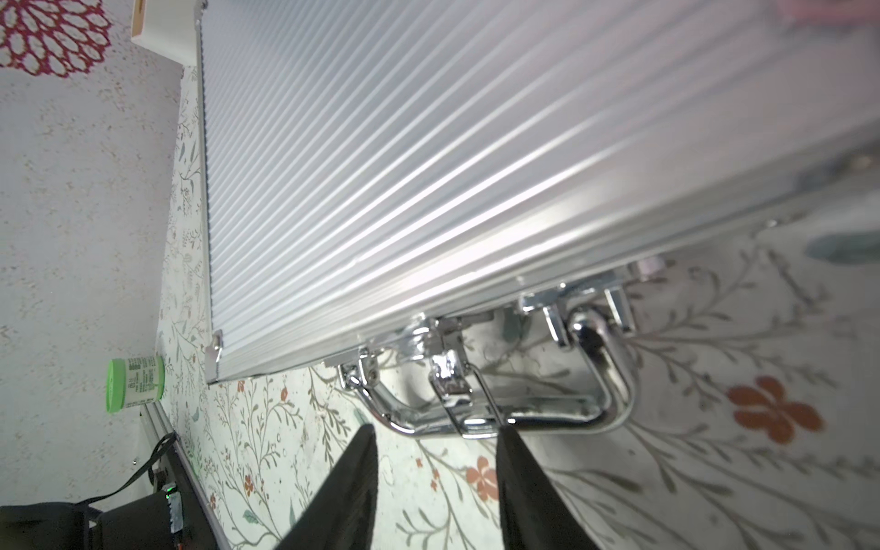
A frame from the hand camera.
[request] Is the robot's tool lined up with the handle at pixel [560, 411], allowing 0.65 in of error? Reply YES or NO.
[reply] NO
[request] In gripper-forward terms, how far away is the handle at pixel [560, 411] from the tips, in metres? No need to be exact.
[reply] 0.01
